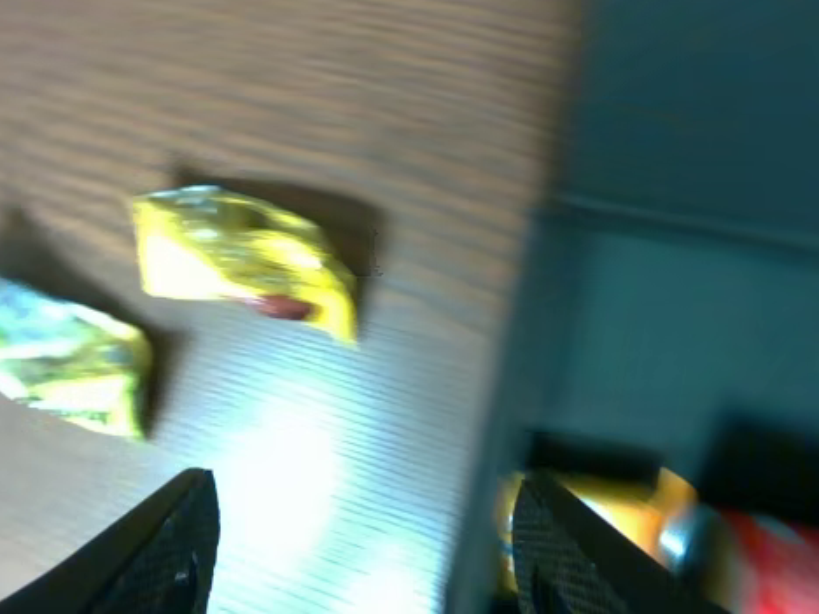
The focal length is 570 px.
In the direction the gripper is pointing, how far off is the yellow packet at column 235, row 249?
147 millimeters
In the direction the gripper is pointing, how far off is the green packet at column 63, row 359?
152 millimeters
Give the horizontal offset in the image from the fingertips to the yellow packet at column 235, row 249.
left: 51 millimeters
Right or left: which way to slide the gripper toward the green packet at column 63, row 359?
left
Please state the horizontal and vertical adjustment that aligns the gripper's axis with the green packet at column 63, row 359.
left: 138 millimeters / down: 68 millimeters
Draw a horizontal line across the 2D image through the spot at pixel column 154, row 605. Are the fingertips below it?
no
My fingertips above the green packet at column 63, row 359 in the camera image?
no
